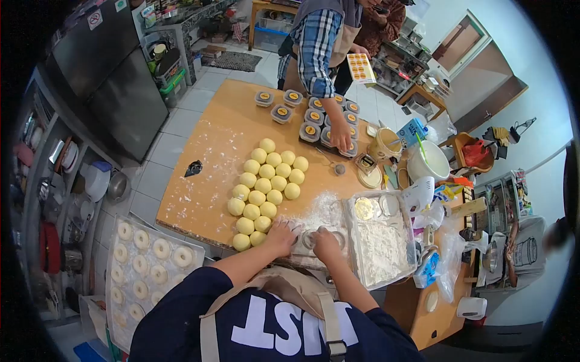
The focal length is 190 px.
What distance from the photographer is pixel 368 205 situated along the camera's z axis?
0.680 meters

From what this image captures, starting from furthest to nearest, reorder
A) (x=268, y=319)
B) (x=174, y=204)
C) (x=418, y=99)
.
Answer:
(x=418, y=99), (x=174, y=204), (x=268, y=319)

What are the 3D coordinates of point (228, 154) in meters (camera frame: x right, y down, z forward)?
(-0.244, -0.127, 0.656)

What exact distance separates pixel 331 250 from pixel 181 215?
49.6 cm

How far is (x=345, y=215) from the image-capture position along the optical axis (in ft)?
2.232

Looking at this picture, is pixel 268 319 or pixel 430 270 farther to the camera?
pixel 430 270

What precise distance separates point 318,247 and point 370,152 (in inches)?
20.22

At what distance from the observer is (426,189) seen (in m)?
0.610

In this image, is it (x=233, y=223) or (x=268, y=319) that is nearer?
(x=268, y=319)

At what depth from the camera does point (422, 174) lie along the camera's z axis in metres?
0.693

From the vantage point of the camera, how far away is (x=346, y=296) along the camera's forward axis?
15.46 inches

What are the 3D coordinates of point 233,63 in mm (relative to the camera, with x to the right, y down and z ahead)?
(-716, -1457, 1729)

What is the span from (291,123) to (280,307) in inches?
27.14

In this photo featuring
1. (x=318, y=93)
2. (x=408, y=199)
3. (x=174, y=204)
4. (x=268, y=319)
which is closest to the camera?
(x=268, y=319)

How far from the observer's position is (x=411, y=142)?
763mm

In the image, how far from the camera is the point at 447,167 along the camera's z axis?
2.187ft

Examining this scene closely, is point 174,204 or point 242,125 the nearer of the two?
point 174,204

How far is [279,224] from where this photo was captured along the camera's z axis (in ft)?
1.872

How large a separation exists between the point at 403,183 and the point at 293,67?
2.537ft

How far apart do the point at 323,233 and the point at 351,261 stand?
214 millimetres

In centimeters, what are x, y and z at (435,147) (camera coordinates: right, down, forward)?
(69.9, -20.1, 71.2)

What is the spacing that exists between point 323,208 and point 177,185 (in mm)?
539

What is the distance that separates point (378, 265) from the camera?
61.8cm
